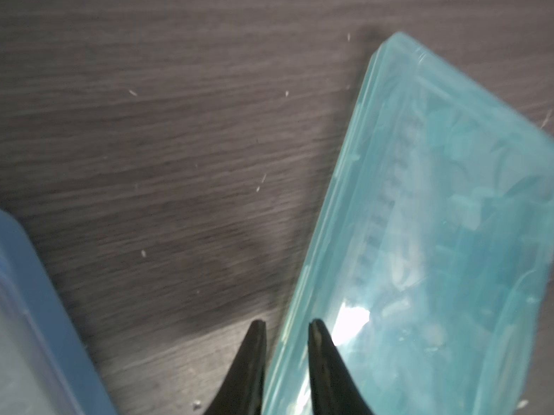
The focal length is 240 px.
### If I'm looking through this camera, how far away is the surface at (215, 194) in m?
Approximately 0.105 m.

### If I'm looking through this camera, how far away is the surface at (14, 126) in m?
Approximately 0.085 m.

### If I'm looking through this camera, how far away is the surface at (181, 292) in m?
Approximately 0.105 m.

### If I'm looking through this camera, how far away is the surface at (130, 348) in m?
Approximately 0.101 m.

